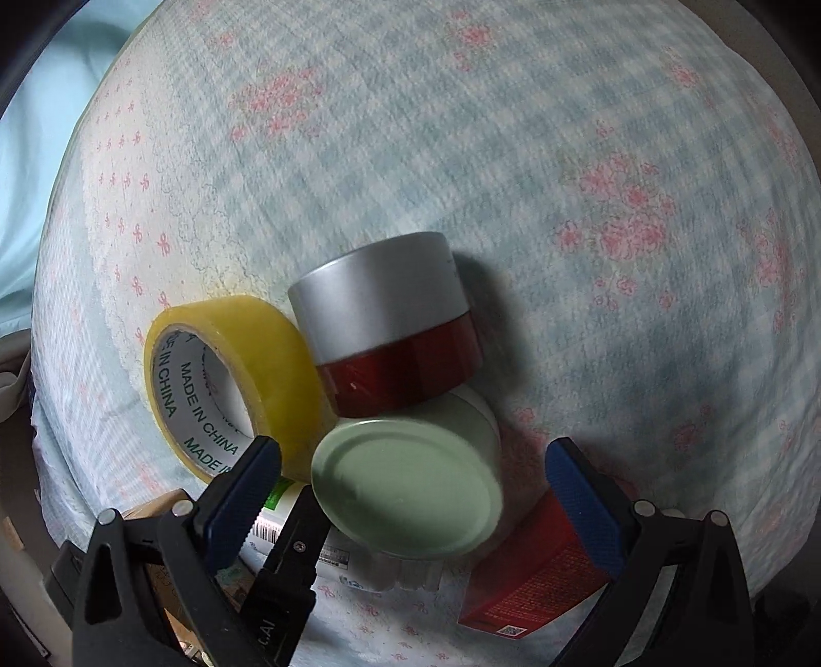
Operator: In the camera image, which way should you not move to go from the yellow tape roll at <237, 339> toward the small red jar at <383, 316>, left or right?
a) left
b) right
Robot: a
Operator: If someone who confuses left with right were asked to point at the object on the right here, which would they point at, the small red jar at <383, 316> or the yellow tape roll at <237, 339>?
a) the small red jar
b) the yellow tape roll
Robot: b
